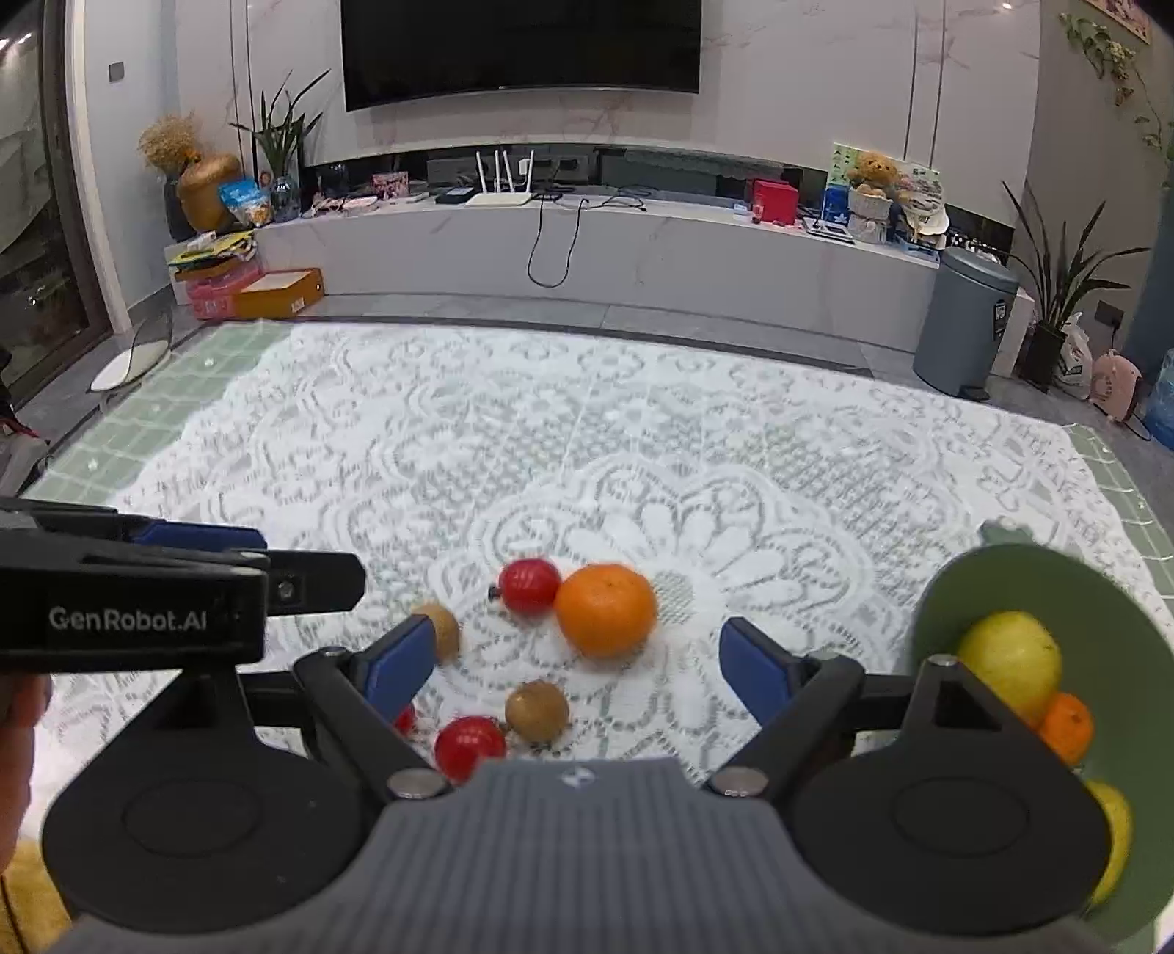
For my lab report, what is the width of the orange seen at [605, 607]? In millimetres, please. Return JSON.
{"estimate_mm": 46}
Camera-to-tomato seen at [470, 740] range? In millimetres, please. Return JSON.
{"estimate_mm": 204}
